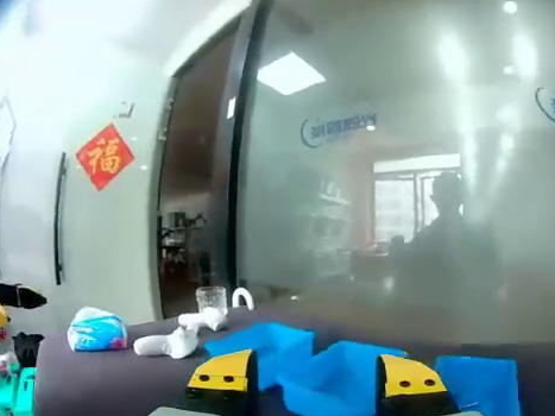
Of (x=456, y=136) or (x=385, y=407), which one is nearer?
(x=385, y=407)

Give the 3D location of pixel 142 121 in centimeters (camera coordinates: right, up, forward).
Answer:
(-96.3, 61.4, 150.9)

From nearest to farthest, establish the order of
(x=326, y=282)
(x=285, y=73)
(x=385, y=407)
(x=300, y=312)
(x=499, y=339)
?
(x=385, y=407) < (x=499, y=339) < (x=326, y=282) < (x=300, y=312) < (x=285, y=73)

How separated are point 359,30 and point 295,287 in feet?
2.68

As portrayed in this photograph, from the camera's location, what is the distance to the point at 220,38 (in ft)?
4.24

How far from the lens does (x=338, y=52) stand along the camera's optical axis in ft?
2.17

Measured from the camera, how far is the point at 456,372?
22.1 centimetres

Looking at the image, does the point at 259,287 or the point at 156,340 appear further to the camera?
the point at 259,287

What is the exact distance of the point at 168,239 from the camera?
149.7 cm

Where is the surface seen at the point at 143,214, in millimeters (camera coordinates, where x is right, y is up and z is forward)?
(-901, -18, 1512)

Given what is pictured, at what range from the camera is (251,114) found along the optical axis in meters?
0.90

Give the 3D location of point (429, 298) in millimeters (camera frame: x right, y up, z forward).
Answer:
(323, -192, 444)

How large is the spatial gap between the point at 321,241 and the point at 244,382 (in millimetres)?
590

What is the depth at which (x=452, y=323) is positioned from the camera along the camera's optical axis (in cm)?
39.9

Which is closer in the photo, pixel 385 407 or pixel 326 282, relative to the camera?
pixel 385 407

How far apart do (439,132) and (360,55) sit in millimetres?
337

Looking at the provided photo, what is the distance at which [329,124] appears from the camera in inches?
25.97

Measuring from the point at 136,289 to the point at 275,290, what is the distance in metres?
1.19

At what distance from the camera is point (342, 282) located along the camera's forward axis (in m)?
0.60

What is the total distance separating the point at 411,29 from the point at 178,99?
1506 millimetres

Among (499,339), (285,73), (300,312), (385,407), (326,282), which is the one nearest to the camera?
(385,407)

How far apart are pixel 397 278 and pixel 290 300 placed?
33.3cm

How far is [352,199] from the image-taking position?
59.6 centimetres
